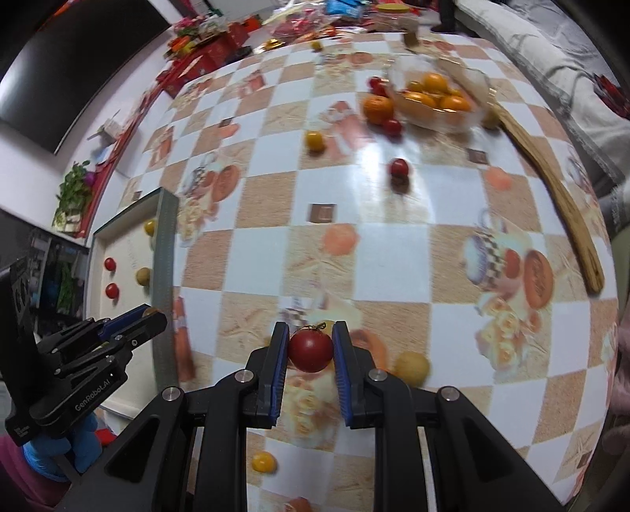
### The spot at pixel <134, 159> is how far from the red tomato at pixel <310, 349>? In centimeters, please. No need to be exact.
~192 cm

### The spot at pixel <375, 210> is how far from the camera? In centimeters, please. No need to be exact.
~20 cm

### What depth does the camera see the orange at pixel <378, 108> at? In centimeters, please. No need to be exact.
~20 cm

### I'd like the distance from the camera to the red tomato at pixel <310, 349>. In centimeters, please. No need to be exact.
~11 cm

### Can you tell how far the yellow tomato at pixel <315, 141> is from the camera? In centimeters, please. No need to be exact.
~23 cm

